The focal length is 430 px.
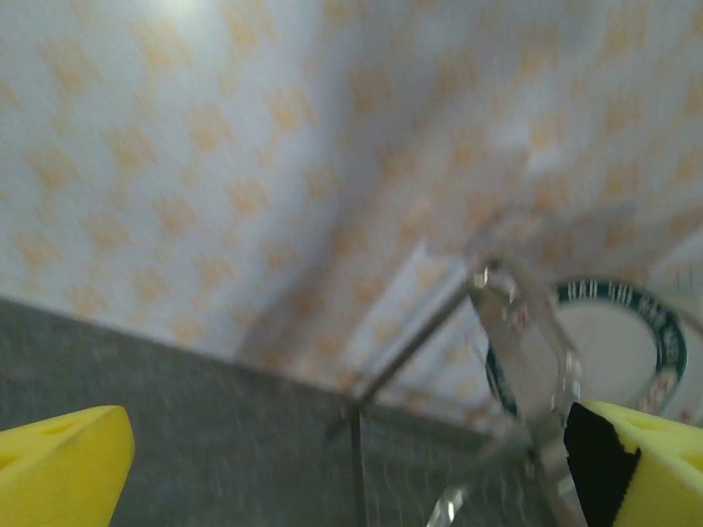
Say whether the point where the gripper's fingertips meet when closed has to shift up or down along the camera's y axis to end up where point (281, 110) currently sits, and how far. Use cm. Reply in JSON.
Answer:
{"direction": "up", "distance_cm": 20.7}

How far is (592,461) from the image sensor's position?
83 mm

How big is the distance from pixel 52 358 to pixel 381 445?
0.475m

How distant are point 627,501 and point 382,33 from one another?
1.532ft

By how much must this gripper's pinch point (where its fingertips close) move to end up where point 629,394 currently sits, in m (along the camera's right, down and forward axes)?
(0.247, 0.079, 0.280)

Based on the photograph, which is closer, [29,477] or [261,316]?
[29,477]

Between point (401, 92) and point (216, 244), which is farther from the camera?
point (216, 244)

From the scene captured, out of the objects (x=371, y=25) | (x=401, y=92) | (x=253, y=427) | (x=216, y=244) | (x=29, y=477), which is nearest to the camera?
(x=29, y=477)

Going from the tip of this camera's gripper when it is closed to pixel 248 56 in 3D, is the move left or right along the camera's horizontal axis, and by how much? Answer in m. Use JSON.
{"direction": "left", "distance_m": 0.102}

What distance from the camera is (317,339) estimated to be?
2.273 feet

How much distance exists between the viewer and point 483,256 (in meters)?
0.626

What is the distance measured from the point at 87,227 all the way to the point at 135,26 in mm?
254

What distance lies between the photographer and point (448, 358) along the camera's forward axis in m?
0.749

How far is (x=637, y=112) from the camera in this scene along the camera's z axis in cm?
51.8

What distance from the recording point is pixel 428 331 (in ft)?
1.802

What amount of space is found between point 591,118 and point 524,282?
24.9cm

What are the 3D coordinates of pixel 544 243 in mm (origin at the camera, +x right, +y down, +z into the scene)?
(286, -31, 622)

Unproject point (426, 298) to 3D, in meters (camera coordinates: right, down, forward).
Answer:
(0.124, 0.051, 0.664)

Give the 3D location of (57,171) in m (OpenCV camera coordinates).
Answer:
(-0.335, -0.108, 0.497)

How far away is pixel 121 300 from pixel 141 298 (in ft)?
0.091

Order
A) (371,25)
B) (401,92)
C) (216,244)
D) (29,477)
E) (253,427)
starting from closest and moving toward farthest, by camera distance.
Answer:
(29,477) → (371,25) → (401,92) → (216,244) → (253,427)

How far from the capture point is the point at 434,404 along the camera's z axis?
822 millimetres

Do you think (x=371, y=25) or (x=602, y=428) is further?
(x=371, y=25)

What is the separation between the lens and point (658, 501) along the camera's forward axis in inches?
2.58

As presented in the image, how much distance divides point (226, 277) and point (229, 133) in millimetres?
206

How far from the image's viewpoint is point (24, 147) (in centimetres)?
47.8

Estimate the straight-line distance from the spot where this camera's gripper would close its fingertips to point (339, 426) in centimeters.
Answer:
61.1
